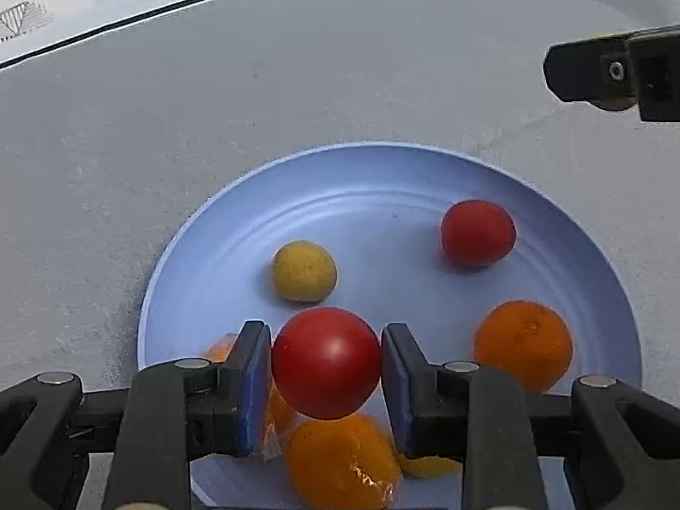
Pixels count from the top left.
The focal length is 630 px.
In a horizontally flipped, selfie-style version of this photo, is the orange @ (522, 339) on the left or right? Answer: Left
Which way, right or left in the camera view, would the lemon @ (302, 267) need to slide to close the horizontal gap with the orange @ (522, 339)? Answer: Right
To stack the lemon on top of the red fruit @ (474, 228), which way across the picture must the lemon be moved, right or left? Answer: Right
Reading the picture as a north-up map, is the red fruit @ (474, 228) further south than the orange @ (522, 339)? Answer: No
